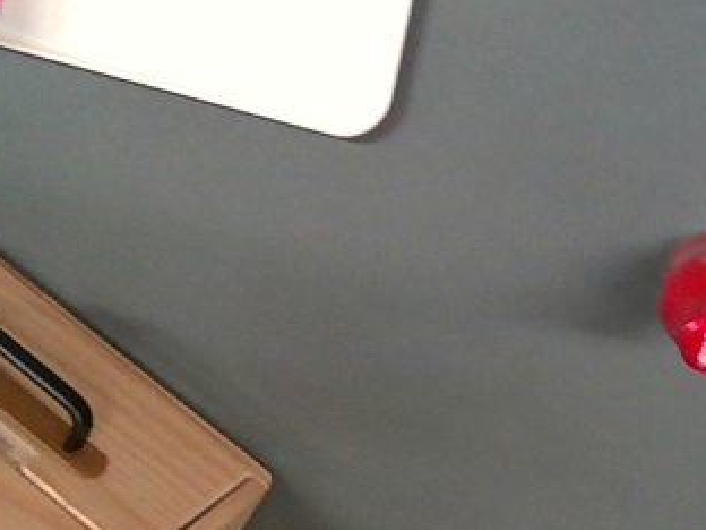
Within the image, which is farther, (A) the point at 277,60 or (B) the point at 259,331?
(B) the point at 259,331

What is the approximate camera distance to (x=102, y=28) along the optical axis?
661mm

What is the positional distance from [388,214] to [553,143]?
0.124 m

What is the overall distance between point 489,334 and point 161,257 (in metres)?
0.258

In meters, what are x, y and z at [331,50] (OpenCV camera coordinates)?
(-0.013, -0.143, 0.602)

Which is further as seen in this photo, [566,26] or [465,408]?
[465,408]

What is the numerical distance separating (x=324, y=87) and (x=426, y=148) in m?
0.082

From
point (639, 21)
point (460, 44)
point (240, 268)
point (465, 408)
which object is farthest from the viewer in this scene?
point (240, 268)

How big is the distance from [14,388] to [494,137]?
14.00 inches

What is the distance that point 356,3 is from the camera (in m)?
0.591

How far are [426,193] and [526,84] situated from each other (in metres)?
0.098

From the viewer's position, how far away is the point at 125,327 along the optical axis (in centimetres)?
70.4

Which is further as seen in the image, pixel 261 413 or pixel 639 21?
pixel 261 413

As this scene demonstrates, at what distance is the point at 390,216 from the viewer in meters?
0.610

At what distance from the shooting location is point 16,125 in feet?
2.314

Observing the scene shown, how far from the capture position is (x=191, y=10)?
634 mm

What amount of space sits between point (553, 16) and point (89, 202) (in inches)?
14.69

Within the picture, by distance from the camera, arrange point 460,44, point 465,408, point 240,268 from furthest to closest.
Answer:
point 240,268
point 465,408
point 460,44

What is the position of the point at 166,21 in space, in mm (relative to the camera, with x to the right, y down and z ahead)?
(-129, -170, 642)

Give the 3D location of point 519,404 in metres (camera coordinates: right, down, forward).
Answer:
(0.117, 0.098, 0.600)

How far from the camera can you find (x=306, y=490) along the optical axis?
674 mm

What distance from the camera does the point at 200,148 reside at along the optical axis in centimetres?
65.3

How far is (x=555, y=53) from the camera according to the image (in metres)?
0.551
